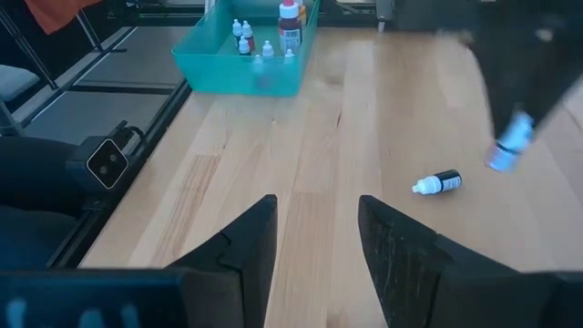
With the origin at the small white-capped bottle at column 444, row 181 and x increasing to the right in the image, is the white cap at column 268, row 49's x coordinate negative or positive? negative
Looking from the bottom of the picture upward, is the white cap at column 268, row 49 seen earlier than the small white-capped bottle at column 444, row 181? no
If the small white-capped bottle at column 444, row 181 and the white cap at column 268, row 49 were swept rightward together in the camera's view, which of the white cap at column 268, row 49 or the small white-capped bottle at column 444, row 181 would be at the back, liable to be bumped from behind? the white cap
